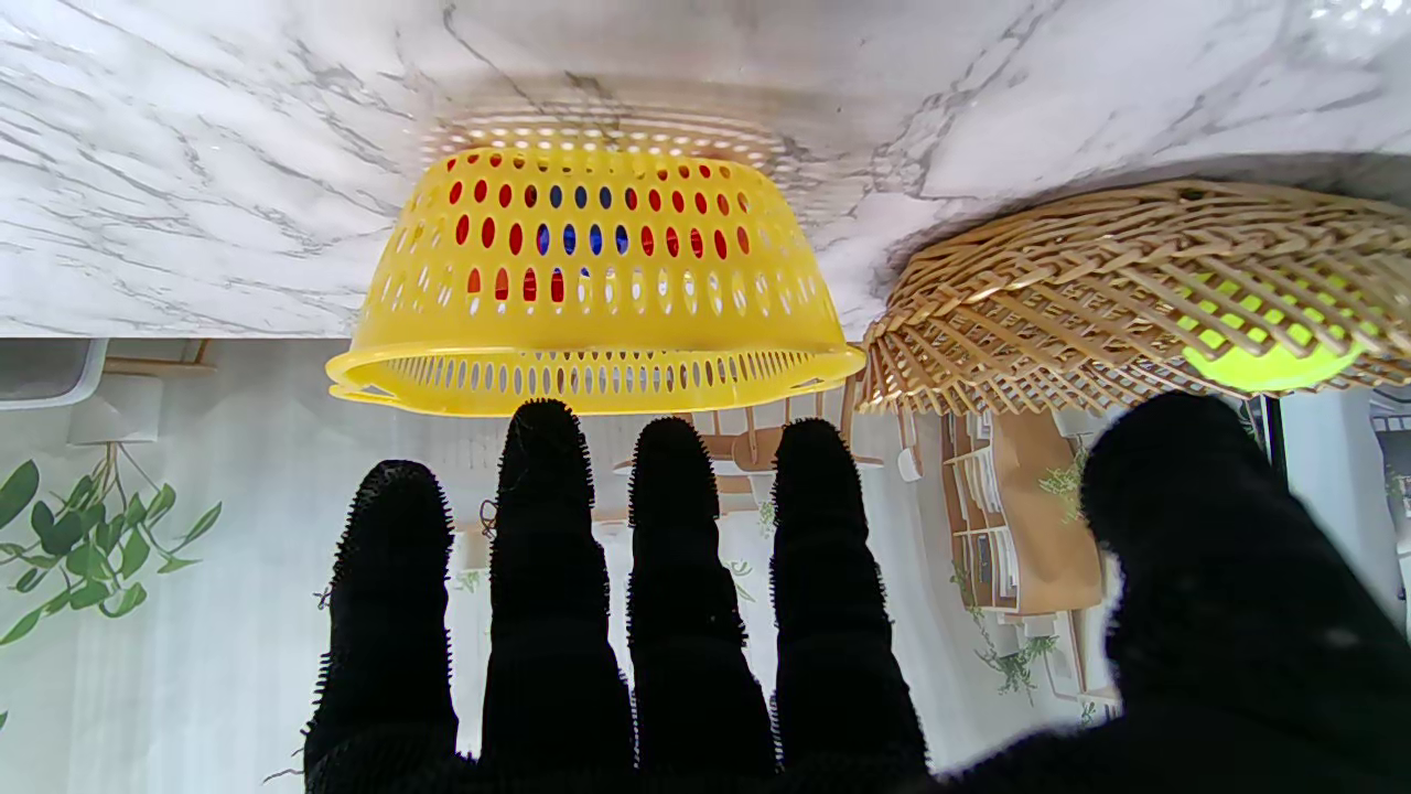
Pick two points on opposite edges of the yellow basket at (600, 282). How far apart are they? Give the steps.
True span ≈ 12.8 cm
Edge pixels: (373, 282), (822, 282)
Apparent span = 822 − 373 = 449 px
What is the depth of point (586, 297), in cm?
15.3
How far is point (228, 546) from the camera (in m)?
0.56
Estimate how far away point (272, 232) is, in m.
0.24
